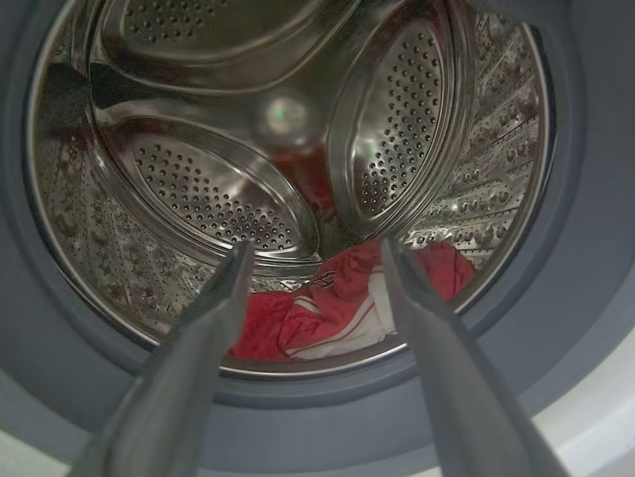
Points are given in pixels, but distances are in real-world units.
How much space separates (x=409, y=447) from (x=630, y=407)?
0.147 m

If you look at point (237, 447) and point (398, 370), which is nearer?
point (237, 447)

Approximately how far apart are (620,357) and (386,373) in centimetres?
15.8

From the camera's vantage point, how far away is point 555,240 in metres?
0.227

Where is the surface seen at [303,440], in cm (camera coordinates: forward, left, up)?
(22.5, 1.0, -13.8)

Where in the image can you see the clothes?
(333, 312)

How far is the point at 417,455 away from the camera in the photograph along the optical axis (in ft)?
0.703

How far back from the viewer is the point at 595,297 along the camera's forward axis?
188mm

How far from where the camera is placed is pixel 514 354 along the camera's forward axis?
0.736 ft

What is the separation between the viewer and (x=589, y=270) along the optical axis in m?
0.195

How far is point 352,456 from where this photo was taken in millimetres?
218

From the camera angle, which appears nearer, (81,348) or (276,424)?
(81,348)

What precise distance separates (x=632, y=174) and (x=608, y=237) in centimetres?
3.9

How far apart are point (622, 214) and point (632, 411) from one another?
0.451ft

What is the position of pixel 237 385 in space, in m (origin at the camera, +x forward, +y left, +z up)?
(0.251, 0.061, -0.111)

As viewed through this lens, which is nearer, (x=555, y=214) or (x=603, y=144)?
(x=603, y=144)

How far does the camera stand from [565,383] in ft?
0.618

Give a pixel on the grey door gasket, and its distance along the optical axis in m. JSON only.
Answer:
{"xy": [596, 199], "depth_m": 0.191}

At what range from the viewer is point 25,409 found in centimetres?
15.1
